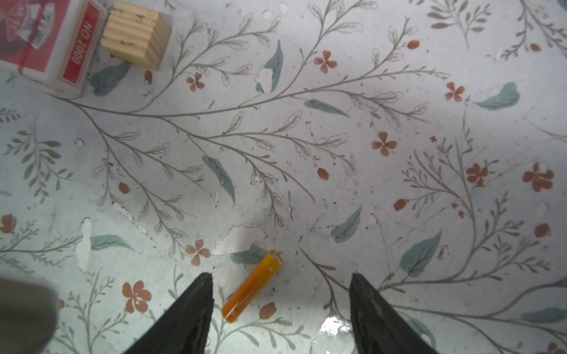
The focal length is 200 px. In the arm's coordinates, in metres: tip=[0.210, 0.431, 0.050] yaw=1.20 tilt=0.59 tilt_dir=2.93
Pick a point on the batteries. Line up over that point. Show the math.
Batteries: at (251, 286)
Going straight down, the gripper lands at: (283, 266)
Error right in the picture ≈ -0.017 m
Error up in the picture ≈ -0.008 m
Picture right, in the arm's axes = (cos(yaw), sin(yaw)) = (cos(1.20), sin(1.20)) = (0.362, 0.932)
Picture up, in the arm's axes = (-sin(yaw), cos(yaw)) = (-0.932, 0.362)
Move = error right × picture right + error up × picture up = -0.017 × (0.362, 0.932) + (-0.008) × (-0.932, 0.362) = (0.001, -0.019) m
Goal = tip + move = (0.210, 0.431) + (0.001, -0.019) = (0.211, 0.412) m
Length of the move = √(0.001² + (-0.019)²) = 0.019 m
Lined up before moving (within 0.02 m)? 0.019 < 0.02, so yes
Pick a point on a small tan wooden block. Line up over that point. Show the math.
Small tan wooden block: at (135, 34)
Going straight down, the gripper lands at: (283, 266)
Error right in the picture ≈ -0.089 m
Error up in the picture ≈ 0.132 m
Picture right, in the arm's axes = (cos(yaw), sin(yaw)) = (cos(1.20), sin(1.20)) = (0.362, 0.932)
Picture up, in the arm's axes = (-sin(yaw), cos(yaw)) = (-0.932, 0.362)
Move = error right × picture right + error up × picture up = -0.089 × (0.362, 0.932) + 0.132 × (-0.932, 0.362) = (-0.155, -0.035) m
Goal = tip + move = (0.210, 0.431) + (-0.155, -0.035) = (0.055, 0.396) m
Length of the move = √((-0.155)² + (-0.035)²) = 0.159 m
Lined up before moving (within 0.02 m)? 0.159 ≥ 0.02, so no
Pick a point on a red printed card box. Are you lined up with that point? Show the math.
Red printed card box: at (45, 39)
Going straight down, the gripper lands at: (283, 266)
Error right in the picture ≈ -0.139 m
Error up in the picture ≈ 0.126 m
Picture right, in the arm's axes = (cos(yaw), sin(yaw)) = (cos(1.20), sin(1.20)) = (0.362, 0.932)
Picture up, in the arm's axes = (-sin(yaw), cos(yaw)) = (-0.932, 0.362)
Move = error right × picture right + error up × picture up = -0.139 × (0.362, 0.932) + 0.126 × (-0.932, 0.362) = (-0.168, -0.084) m
Goal = tip + move = (0.210, 0.431) + (-0.168, -0.084) = (0.042, 0.347) m
Length of the move = √((-0.168)² + (-0.084)²) = 0.188 m
Lined up (within 0.02 m)? 0.188 ≥ 0.02, so no
